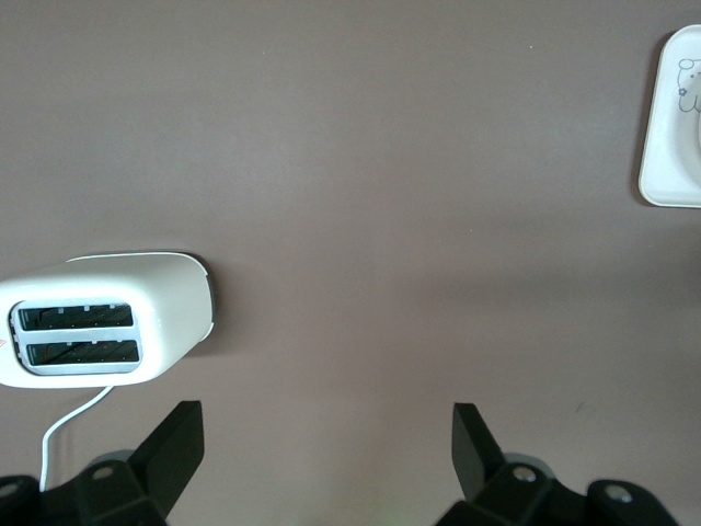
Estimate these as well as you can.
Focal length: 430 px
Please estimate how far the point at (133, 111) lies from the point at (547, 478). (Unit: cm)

Just about 63.3 cm.

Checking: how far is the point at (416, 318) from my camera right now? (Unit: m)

Around 0.607 m.

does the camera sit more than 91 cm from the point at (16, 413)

no

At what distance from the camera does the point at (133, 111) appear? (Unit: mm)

About 565 mm from the camera.

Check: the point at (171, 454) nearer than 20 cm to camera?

yes

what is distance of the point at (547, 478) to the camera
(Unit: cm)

That's 10.3 cm.

